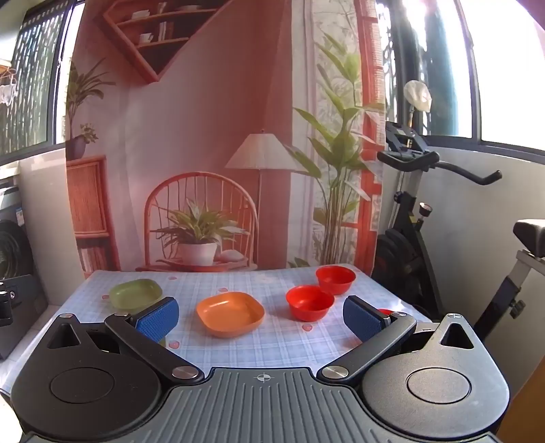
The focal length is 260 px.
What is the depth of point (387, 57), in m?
1.162
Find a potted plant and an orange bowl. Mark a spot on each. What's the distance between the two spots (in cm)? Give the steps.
Potted plant: at (196, 231), depth ≈ 90.6 cm
Orange bowl: at (228, 314), depth ≈ 61.2 cm
Difference across the image ≈ 26.2 cm
Depth difference = 90.6 - 61.2 = 29.4 cm
Distance = sqrt(difference across the image^2 + depth difference^2) = sqrt(26.2^2 + 29.4^2) = 39.4 cm
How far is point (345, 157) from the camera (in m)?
0.884
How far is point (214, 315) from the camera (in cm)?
60.5
